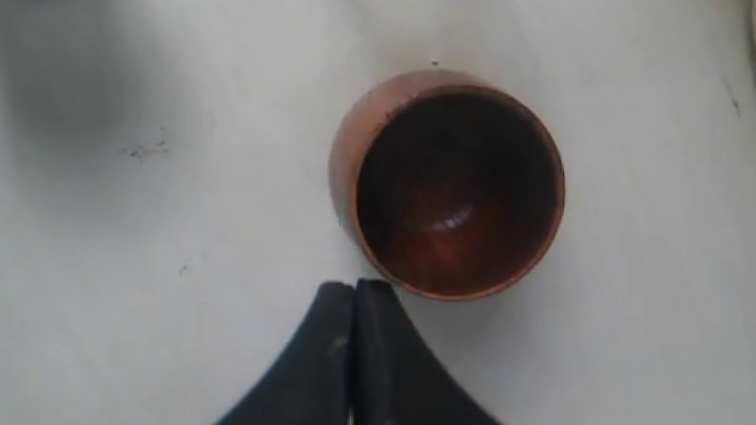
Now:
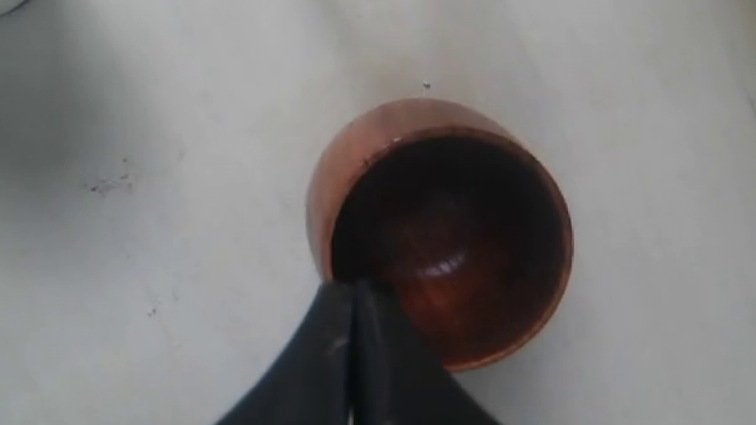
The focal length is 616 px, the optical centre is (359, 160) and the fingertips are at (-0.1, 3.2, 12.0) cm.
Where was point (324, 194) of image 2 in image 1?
[348, 148]
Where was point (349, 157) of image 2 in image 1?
[371, 113]
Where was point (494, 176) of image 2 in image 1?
[496, 136]
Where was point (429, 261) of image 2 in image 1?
[436, 218]
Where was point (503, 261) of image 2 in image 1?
[502, 214]
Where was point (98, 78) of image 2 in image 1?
[139, 54]
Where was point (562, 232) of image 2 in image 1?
[555, 177]
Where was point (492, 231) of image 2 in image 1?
[492, 190]
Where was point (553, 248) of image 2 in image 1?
[547, 194]
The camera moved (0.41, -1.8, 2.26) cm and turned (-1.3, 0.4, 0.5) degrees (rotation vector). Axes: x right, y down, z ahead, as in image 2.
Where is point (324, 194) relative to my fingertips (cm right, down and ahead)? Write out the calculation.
Match in image 1: (348, 148)
Lens distortion: small
With the camera's turn undone = (348, 148) rotated by (1.3, -0.4, -0.5) degrees = (344, 134)
Shift in y = 134 - 194 = -60 px
Pixels from centre = 134 - 160 = -26 px
Depth = (focal length · move down - pixels from centre · move ahead) / shift = (616 · (-1.8) - (-26) · 2.26) / (-60) = (-1108.8 - (-58.76)) / (-60) = -1050.04 / (-60) = 17.5 cm
Right of the camera = (x - centre x) · depth / focal length = (324 - 359) · 17.5 / 616 = -1.0 cm
Down from the camera = (y - centre y) · depth / focal length = (194 - 160) · 17.5 / 616 = 1.0 cm
Offset = (right, down, depth) - fingertips = (-1.0, 1.0, 17.5) - (-0.1, 3.2, 12.0) = (-0.9, -2.2, 5.5) cm
Between the fingers? no
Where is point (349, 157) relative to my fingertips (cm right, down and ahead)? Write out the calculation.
Match in image 1: (371, 113)
Lens distortion: small
With the camera's turn undone = (371, 113) rotated by (1.3, -0.4, -0.5) degrees = (366, 99)
Shift in y = 99 - 157 = -58 px
Pixels from centre = 99 - 160 = -61 px
Depth = (focal length · move down - pixels from centre · move ahead) / shift = (616 · (-1.8) - (-61) · 2.26) / (-58) = (-1108.8 - (-137.86)) / (-58) = -970.94 / (-58) = 16.7 cm
Right of the camera = (x - centre x) · depth / focal length = (349 - 359) · 16.7 / 616 = -0.3 cm
Down from the camera = (y - centre y) · depth / focal length = (157 - 160) · 16.7 / 616 = -0.1 cm
Offset = (right, down, depth) - fingertips = (-0.3, -0.1, 16.7) - (-0.1, 3.2, 12.0) = (-0.2, -3.3, 4.7) cm
Between the fingers? no
